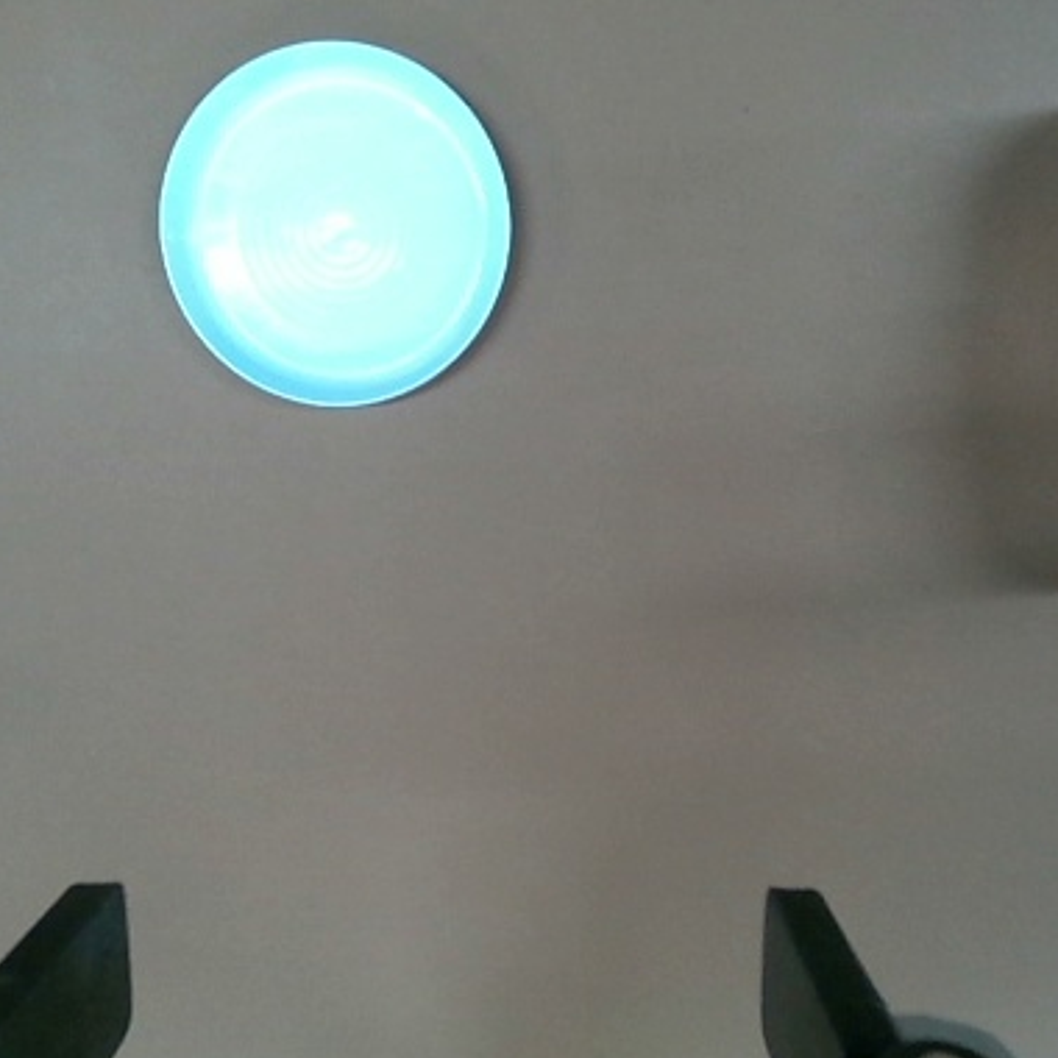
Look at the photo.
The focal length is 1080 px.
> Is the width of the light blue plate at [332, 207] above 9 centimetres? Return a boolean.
true
